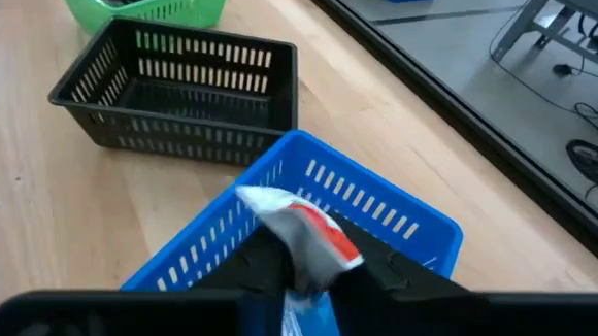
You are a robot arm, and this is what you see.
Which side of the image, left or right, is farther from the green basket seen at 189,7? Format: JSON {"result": "right"}
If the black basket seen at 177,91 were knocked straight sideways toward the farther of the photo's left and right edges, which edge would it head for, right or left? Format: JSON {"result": "right"}
